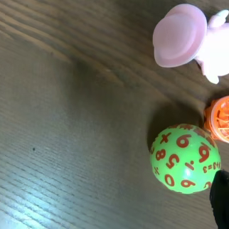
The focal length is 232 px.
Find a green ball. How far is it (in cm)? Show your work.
Position in the image: (185, 159)
Edges: (177, 125), (192, 193)
Size in pixels = sqrt((192 - 177)^2 + (193 - 125)^2) = 70 px
Actual size: about 6.2 cm
Distance = focal length * actual size / size in pixels = 232 * 6.2 / 70 = 20.5 cm
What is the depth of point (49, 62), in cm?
26.1
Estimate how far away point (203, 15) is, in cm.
21.9
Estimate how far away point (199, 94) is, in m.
0.27
